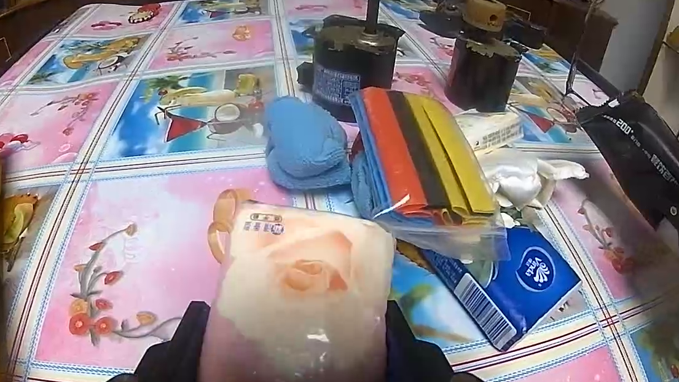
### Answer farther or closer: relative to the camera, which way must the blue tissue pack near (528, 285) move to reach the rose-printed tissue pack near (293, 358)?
closer

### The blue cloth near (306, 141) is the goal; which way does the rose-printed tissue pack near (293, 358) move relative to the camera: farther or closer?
farther

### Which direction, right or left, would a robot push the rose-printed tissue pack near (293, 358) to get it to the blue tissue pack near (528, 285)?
right

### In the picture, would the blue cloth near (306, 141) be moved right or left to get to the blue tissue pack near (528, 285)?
right

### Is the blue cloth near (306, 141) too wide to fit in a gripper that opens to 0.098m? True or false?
False

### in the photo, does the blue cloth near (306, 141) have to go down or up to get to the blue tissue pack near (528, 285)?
down

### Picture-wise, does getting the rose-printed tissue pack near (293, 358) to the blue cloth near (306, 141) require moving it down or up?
up

